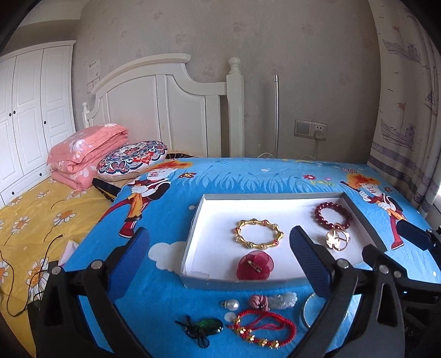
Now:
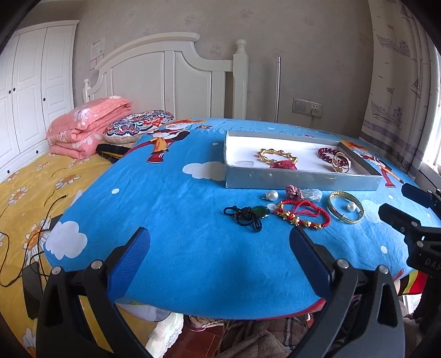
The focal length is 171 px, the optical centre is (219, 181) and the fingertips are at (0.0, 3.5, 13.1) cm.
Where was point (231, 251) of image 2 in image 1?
out of view
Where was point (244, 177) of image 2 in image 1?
[202, 284]
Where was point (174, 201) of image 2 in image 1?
[133, 300]
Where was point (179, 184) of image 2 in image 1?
[142, 275]
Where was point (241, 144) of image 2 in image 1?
[219, 212]
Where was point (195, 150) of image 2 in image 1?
[169, 218]
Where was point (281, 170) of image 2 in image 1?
[244, 280]
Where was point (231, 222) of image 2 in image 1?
[182, 334]
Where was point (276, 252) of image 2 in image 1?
out of view
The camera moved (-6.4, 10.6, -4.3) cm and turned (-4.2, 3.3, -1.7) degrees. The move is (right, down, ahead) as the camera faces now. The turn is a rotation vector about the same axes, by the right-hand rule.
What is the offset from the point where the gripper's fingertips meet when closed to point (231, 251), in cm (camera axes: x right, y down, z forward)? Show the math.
In image 1: out of view, so can't triangulate
Depth ≈ 14.3 cm
Right of the camera ≈ 1.0 cm
Down from the camera ≈ 6.2 cm
From the fingertips = (right, down, depth) − fingertips = (1.0, 6.2, 14.3) − (0.0, 3.5, 13.1) = (1.0, 2.7, 1.2) cm
Would the fingertips close on that exact spot? no
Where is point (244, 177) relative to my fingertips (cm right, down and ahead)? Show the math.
In image 1: (202, 284)
Lens distortion: too large to triangulate
Depth ≈ 21.3 cm
Right of the camera = (x − centre x) × depth / focal length = (244 − 219) × 21.3 / 171 = 3.1 cm
Down from the camera = (y − centre y) × depth / focal length = (177 − 181) × 21.3 / 171 = -0.5 cm
From the fingertips = (right, down, depth) − fingertips = (3.1, -0.5, 21.3) − (0.0, 3.5, 13.1) = (3.1, -4.0, 8.2) cm
Would the fingertips close on that exact spot? no
